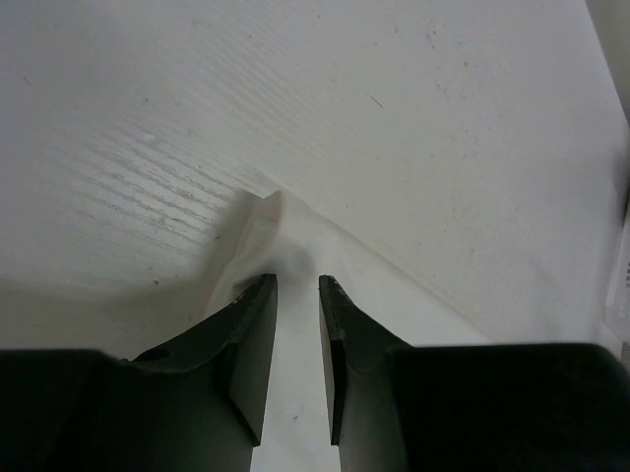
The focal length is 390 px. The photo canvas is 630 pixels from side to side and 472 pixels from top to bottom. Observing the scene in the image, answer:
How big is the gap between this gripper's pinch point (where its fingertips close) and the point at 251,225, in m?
0.03

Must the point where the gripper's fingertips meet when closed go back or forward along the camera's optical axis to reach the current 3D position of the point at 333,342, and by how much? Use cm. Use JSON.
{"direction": "back", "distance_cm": 6.4}

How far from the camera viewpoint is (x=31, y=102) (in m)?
0.11

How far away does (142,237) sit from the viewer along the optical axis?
0.438 ft

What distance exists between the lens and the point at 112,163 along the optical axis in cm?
12.6

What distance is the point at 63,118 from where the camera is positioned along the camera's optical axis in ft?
0.38

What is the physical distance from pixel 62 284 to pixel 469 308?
26.1 centimetres

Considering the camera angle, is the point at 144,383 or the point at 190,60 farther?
the point at 190,60

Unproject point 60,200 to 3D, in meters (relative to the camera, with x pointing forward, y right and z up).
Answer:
(0.117, -0.076, 0.013)

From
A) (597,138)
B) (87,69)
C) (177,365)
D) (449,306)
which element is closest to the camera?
(177,365)

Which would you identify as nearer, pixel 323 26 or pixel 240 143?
pixel 240 143

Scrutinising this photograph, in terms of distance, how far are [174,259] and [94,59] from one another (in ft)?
0.23

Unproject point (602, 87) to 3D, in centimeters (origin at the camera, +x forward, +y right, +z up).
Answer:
(45.4, 35.3, 18.5)

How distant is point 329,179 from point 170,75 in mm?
83

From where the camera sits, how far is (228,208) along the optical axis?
154 millimetres

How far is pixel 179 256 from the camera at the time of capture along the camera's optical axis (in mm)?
142

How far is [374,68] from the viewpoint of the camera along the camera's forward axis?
201 mm

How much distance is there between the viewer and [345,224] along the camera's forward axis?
0.643 ft

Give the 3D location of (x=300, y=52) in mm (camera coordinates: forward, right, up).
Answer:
(170, -3, 84)

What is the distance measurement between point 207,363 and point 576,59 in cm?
48.5

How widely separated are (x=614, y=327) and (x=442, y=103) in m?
0.51

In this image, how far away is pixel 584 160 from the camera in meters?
0.43

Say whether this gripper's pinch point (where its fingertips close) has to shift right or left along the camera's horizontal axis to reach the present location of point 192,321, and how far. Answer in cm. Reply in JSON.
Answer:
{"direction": "left", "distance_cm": 4.0}

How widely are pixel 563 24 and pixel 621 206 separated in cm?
33.0

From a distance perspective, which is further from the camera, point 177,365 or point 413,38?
point 413,38

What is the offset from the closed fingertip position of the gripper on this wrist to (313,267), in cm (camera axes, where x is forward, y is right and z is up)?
(3.0, 0.7, 0.4)

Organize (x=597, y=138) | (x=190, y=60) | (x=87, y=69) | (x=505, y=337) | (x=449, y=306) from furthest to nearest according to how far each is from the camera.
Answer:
(x=597, y=138)
(x=505, y=337)
(x=449, y=306)
(x=190, y=60)
(x=87, y=69)
